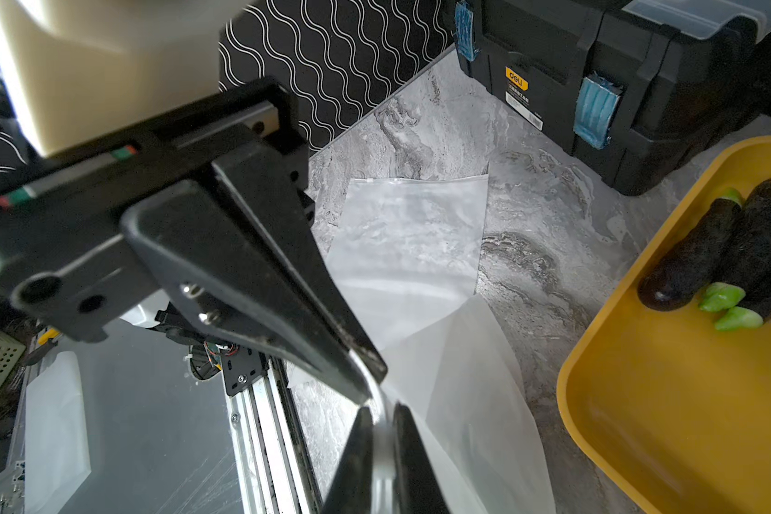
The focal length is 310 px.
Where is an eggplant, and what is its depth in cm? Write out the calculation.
Location: (681, 272)
Edges: (650, 308), (741, 208)
Size in the image = √((741 - 650)² + (308 - 208)²) = 135 px
Physical size ≈ 13.6 cm
Depth = focal length · physical size / size in the image = 310 · 13.6 / 135 = 31.2 cm
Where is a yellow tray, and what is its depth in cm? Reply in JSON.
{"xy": [705, 414], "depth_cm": 29.0}
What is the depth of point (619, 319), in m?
0.340
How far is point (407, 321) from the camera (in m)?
0.432
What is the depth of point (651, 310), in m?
0.339
